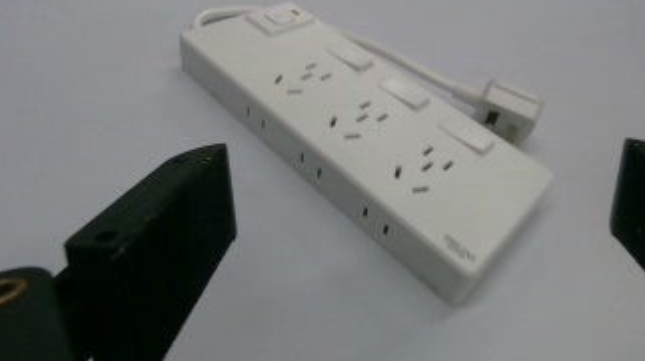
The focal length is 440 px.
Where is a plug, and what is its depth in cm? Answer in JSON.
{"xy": [508, 110], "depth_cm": 25.1}
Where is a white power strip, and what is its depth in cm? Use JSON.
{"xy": [438, 188], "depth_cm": 20.3}
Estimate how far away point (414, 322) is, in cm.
17.8
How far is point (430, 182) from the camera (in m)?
0.20
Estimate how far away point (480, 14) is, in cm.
40.6
